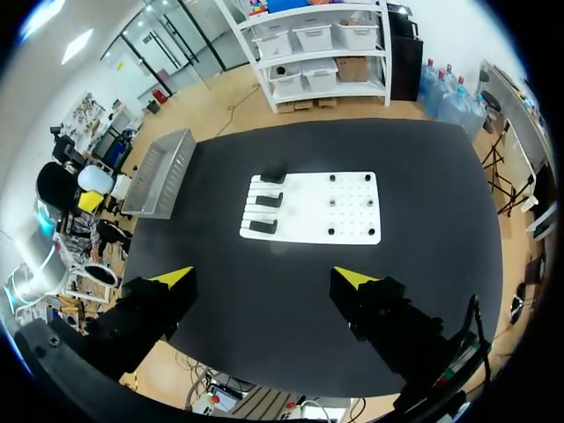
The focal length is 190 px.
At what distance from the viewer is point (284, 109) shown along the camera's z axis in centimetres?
168.9

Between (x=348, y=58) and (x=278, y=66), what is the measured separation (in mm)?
628

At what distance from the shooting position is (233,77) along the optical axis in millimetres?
2555

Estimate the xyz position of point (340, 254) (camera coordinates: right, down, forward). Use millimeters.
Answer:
(133, 93, 328)

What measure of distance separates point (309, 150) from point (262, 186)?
0.152 metres

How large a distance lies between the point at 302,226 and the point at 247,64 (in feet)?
11.503

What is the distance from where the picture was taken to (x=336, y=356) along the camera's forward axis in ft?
0.801

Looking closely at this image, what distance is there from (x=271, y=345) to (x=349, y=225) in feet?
0.934

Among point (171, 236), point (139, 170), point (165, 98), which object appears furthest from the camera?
point (165, 98)

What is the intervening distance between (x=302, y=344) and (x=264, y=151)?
18.73 inches

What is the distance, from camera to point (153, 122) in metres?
2.990

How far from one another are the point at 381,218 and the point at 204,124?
7.738 feet

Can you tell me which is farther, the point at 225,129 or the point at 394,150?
the point at 225,129

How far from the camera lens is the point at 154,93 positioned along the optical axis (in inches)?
120.43

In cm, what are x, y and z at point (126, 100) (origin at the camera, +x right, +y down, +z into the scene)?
(-336.3, -246.6, 283.4)

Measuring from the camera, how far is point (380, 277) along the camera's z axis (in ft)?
0.925

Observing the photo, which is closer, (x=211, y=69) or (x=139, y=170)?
(x=139, y=170)

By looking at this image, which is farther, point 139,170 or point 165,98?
point 165,98

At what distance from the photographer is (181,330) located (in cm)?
36.0

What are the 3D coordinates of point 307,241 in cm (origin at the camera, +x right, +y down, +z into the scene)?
(7.3, 7.1, 35.4)

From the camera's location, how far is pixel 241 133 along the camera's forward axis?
22.58 inches

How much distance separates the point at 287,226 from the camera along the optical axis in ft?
1.252

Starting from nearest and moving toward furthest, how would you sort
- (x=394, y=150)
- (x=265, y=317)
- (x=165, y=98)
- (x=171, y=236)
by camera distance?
(x=265, y=317)
(x=394, y=150)
(x=171, y=236)
(x=165, y=98)
